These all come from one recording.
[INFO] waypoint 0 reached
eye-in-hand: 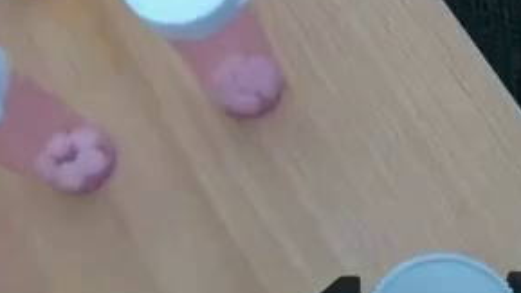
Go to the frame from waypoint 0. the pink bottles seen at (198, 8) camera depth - 13cm
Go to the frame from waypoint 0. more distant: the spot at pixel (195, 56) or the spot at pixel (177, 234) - The spot at pixel (177, 234)
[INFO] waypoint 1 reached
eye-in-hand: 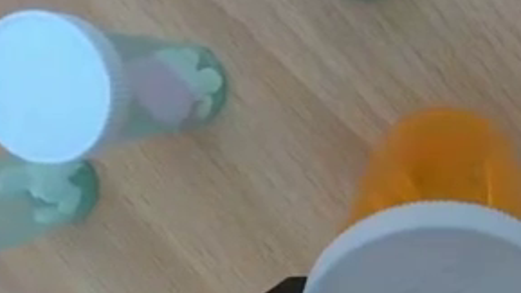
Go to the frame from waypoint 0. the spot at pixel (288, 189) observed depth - 18cm
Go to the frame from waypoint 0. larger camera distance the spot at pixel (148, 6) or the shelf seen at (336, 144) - The shelf seen at (336, 144)
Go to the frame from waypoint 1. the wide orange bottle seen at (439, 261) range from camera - 8cm
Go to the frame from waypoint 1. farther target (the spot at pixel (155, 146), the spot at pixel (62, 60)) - The spot at pixel (155, 146)
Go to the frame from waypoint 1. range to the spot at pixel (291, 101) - 16cm
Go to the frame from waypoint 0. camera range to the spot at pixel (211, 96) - 19cm
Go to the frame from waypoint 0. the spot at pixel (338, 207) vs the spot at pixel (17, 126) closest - The spot at pixel (17, 126)
